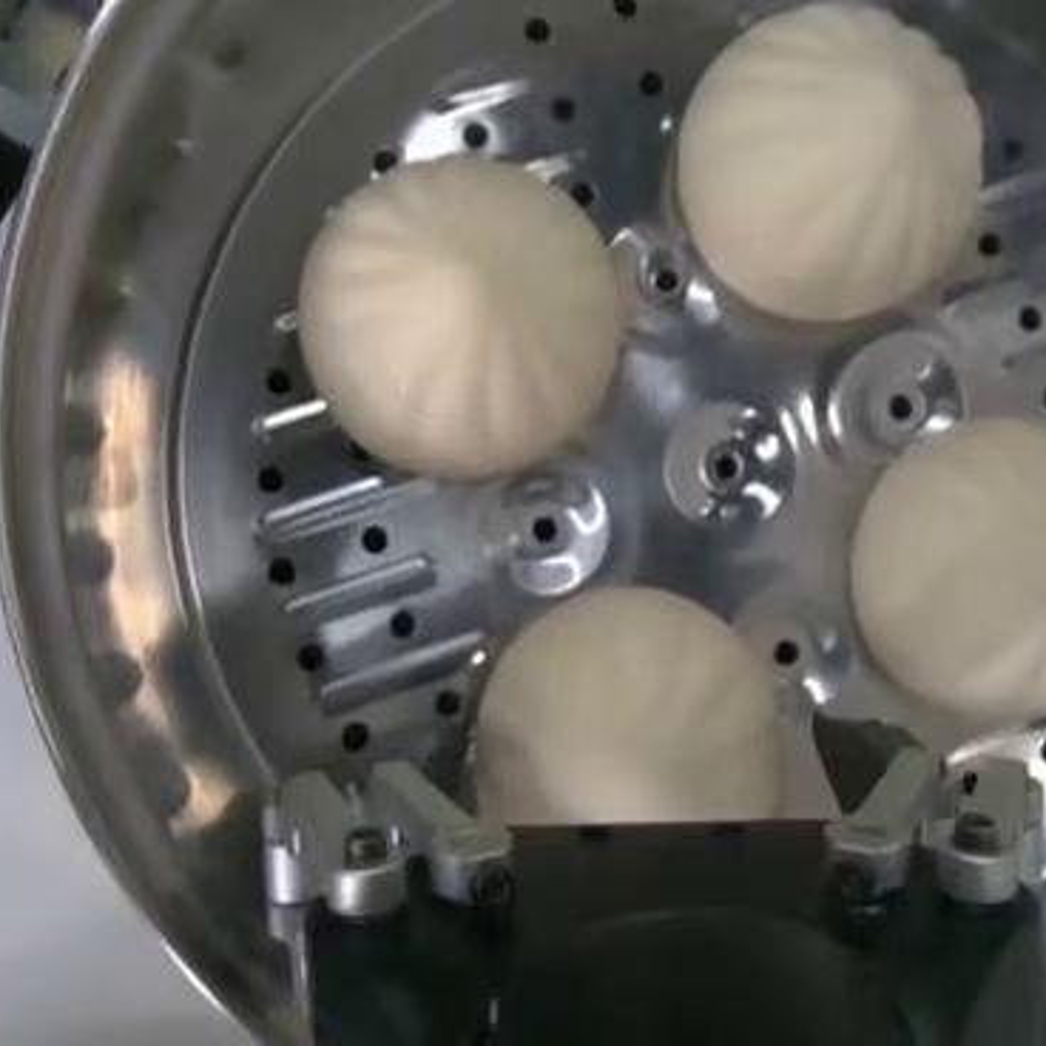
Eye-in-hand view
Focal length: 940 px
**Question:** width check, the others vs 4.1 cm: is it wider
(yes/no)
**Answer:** yes

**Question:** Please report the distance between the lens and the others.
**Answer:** about 19.5 cm

